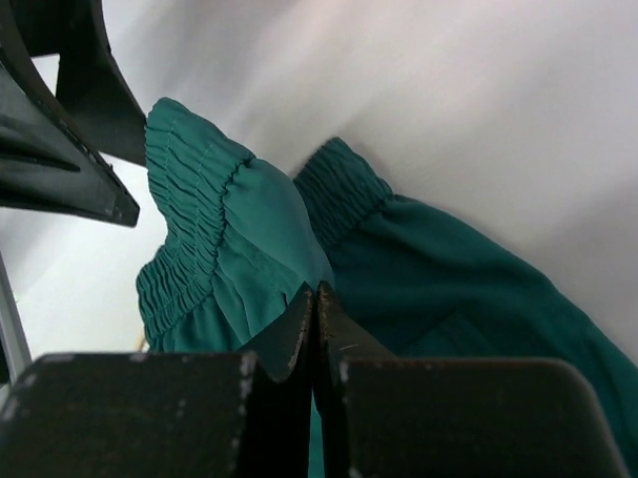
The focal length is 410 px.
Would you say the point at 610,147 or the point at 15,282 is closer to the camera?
the point at 610,147

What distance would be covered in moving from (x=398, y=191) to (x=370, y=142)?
4.0 centimetres

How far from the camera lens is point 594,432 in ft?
0.095

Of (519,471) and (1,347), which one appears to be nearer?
(519,471)

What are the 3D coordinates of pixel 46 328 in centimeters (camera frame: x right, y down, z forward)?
(-27.5, 9.0, 40.0)

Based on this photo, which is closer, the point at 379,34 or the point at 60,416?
the point at 60,416

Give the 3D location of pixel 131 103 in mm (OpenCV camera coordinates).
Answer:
(-130, -94, 276)

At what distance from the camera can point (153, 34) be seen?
36.5cm

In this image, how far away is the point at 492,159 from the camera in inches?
9.55

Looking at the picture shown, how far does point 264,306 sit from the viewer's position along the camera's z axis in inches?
9.47

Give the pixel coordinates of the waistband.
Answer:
(196, 195)

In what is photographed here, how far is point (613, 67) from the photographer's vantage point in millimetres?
221

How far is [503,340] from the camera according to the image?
211mm

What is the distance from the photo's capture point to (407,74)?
0.268 m

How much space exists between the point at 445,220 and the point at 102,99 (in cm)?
23.8

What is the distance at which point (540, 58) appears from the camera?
236 millimetres

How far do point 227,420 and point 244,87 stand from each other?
0.326 metres

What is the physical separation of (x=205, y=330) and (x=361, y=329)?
0.198m
